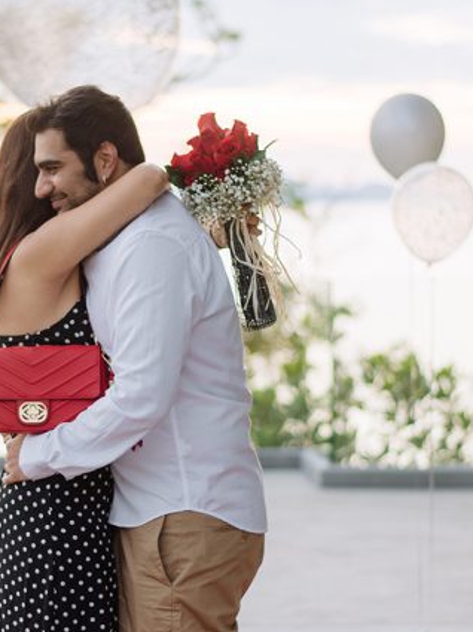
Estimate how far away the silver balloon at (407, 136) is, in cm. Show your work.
Endpoints: (399, 94), (398, 179)
Physical size ≈ 27.8 cm
Size in pixels = √((399 − 398)² + (179 − 94)²) = 85 px
Focal length ≈ 1750 px
Distance = focal length × physical size / size in pixels = 1750 × 27.8 / 85 = 572.4 cm
